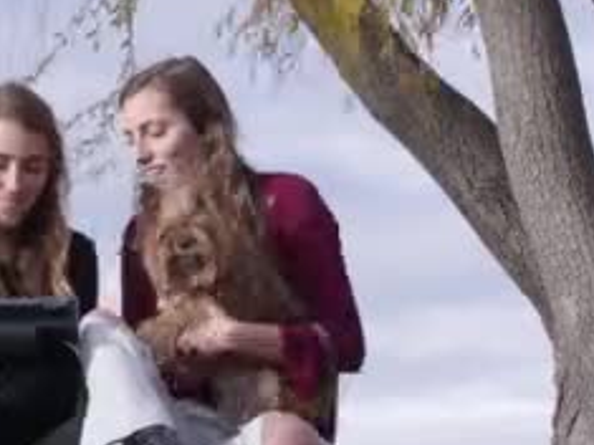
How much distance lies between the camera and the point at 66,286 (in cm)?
652

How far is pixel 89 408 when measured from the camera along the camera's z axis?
6.32 metres

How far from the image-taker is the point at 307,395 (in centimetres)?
636

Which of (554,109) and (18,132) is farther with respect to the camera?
(554,109)

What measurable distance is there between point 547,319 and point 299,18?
170cm

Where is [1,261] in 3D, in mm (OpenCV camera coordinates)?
(-859, 114, 6484)

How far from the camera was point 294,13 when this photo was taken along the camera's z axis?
9987mm

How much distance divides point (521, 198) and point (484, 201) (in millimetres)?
499

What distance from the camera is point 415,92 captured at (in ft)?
31.7

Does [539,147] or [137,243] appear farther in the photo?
[539,147]

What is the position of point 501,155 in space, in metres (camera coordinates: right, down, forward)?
(0.88, -0.29, 9.73)

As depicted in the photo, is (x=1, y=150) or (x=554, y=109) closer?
(x=1, y=150)

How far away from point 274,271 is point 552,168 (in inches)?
116

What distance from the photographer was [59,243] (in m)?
6.52

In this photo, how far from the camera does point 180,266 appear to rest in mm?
6435

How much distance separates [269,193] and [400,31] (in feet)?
11.0

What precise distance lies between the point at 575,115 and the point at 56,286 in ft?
10.8

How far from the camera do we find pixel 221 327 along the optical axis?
20.5ft

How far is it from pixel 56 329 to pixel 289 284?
0.77 m

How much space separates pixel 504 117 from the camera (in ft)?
30.3

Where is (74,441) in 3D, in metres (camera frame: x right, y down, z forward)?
(-0.65, 0.64, 6.54)
